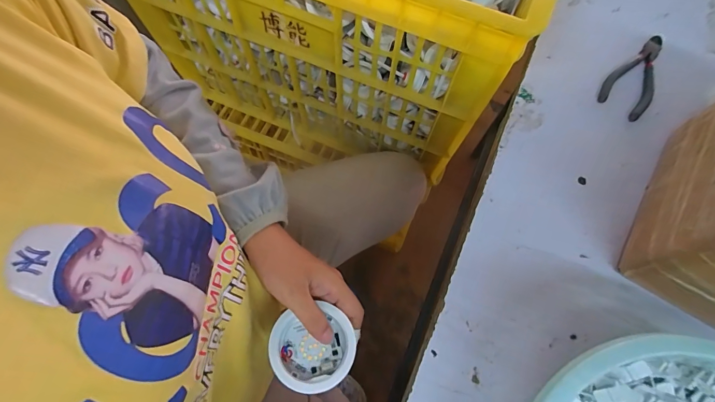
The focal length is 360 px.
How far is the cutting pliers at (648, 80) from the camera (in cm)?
41.8
